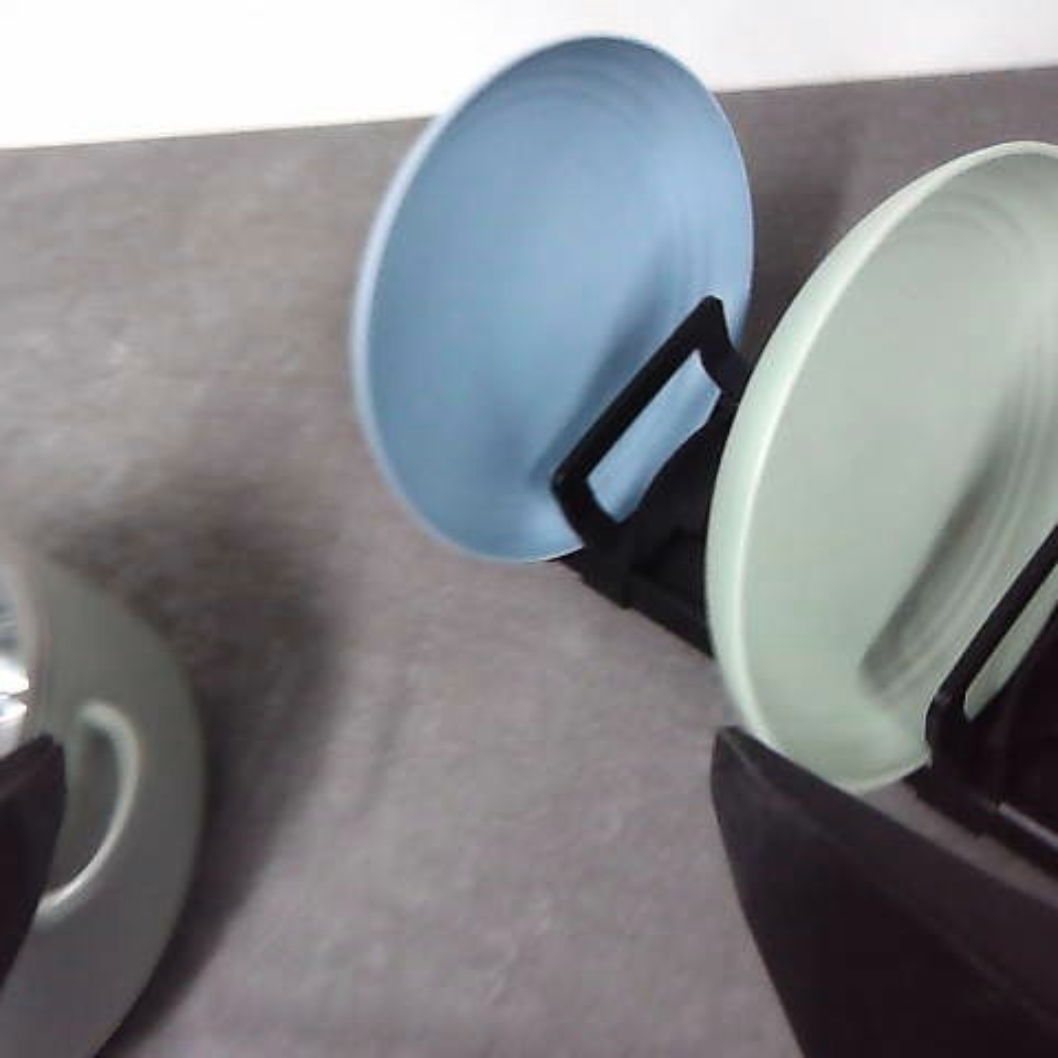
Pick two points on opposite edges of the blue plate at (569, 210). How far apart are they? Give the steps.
Real span ≈ 18.9 cm
Edge pixels: (393, 482), (697, 79)
Span in pixels = √((697 - 393)² + (482 - 79)²) = 505 px
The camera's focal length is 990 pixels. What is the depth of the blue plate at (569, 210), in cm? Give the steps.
Distance = focal length · real span / span in pixels = 990 · 18.9 / 505 = 37.1 cm
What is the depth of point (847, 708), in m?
0.338
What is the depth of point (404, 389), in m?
0.362
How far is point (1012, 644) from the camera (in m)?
0.358
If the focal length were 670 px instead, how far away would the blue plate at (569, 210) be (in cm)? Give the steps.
Distance = focal length · real span / span in pixels = 670 · 18.9 / 505 = 25.1 cm
